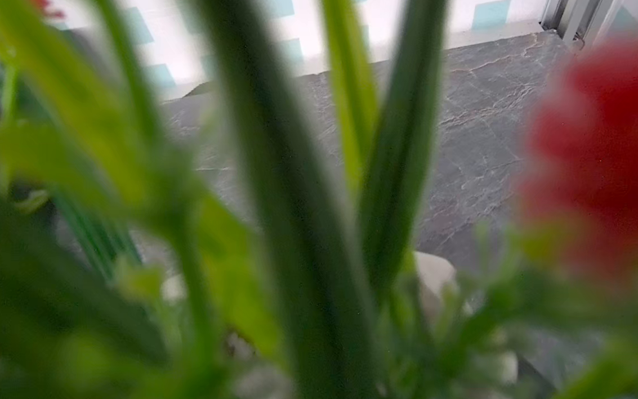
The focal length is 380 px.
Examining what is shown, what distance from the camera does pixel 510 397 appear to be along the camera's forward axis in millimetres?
85

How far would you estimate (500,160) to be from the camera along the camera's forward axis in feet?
0.75

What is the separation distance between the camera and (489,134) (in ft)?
0.79

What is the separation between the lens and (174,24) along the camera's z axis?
302mm

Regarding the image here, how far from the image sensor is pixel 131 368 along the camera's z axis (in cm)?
6.6

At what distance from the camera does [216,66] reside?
52mm

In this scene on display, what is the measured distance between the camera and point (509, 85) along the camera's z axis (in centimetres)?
25.8

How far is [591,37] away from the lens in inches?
11.81
